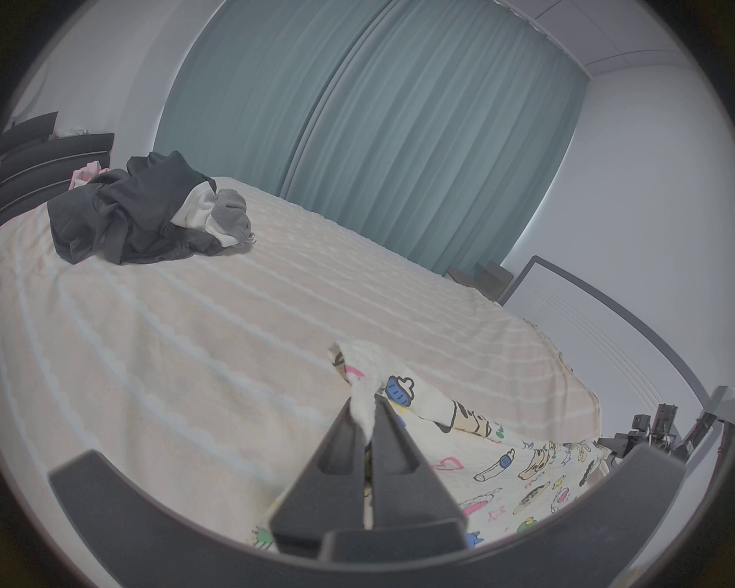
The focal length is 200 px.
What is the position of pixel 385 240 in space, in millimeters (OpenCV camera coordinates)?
(133, -384, 1394)

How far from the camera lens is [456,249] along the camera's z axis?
1454mm

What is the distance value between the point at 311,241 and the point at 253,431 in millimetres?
577

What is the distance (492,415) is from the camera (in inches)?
12.06

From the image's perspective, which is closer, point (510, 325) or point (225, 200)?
point (225, 200)

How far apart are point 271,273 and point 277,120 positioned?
1.352 m

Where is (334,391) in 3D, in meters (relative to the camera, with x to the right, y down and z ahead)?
(-0.041, 0.122, 0.232)

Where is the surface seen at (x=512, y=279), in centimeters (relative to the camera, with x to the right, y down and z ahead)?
(104.1, -10.6, 122.0)

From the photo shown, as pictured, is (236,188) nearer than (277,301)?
No

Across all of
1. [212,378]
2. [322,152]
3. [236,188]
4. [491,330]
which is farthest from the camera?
[322,152]

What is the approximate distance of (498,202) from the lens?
1249 mm

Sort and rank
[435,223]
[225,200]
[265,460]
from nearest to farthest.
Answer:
[265,460], [225,200], [435,223]

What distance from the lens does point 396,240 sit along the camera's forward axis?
54.87 inches

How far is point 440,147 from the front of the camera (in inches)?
42.48

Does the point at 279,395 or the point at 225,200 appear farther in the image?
the point at 225,200

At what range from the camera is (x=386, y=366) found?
0.088 metres

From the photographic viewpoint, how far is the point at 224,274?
30.9 centimetres

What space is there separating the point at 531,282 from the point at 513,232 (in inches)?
20.35

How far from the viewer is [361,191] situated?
1240 mm

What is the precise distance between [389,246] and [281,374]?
1303 mm

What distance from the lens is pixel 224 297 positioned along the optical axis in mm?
268

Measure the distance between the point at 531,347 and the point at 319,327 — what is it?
2.368ft

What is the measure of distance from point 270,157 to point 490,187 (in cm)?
158.6
